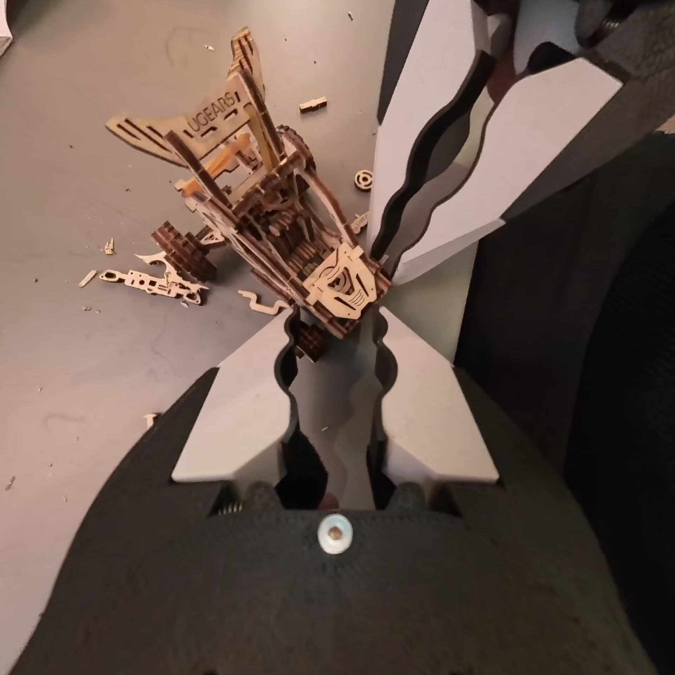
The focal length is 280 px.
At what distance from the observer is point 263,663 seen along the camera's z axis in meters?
0.04

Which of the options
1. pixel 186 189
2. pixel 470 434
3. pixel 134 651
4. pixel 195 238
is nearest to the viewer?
pixel 134 651

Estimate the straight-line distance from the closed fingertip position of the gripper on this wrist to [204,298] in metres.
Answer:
0.08

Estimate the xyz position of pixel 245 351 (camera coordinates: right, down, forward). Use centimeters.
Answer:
(-3.3, 0.5, 10.0)

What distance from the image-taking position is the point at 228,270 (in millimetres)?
166

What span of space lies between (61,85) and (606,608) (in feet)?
1.04

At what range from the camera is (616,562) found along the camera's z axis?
0.435 feet

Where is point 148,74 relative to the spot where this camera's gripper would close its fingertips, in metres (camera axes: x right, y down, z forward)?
(-0.120, -0.152, 0.029)

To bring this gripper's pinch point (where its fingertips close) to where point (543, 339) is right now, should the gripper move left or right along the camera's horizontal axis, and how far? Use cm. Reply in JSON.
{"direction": "right", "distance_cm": 12.2}

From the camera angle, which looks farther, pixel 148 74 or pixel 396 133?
pixel 148 74

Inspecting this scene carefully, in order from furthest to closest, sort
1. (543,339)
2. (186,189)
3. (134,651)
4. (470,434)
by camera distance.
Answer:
(543,339)
(186,189)
(470,434)
(134,651)

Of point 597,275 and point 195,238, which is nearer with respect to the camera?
point 195,238

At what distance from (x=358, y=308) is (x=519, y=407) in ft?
0.37

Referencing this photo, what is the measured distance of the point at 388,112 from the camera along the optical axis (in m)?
0.11

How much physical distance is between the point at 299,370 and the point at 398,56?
14.1cm

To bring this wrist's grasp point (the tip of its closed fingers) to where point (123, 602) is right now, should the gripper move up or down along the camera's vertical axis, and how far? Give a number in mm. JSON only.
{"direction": "down", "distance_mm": 55}

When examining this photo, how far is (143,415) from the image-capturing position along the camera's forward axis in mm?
151

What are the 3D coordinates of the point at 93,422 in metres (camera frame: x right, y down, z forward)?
(-0.128, 0.045, 0.148)

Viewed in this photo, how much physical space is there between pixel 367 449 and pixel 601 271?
0.18m

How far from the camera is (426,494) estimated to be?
0.212ft

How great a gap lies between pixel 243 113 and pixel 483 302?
0.15 m

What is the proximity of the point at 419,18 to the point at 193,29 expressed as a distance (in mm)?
182

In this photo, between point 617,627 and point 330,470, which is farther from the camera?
point 330,470

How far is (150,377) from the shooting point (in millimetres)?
154

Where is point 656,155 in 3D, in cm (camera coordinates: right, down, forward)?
(21.8, -12.5, 19.4)

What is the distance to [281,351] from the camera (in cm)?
10.0

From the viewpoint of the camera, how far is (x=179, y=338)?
158mm
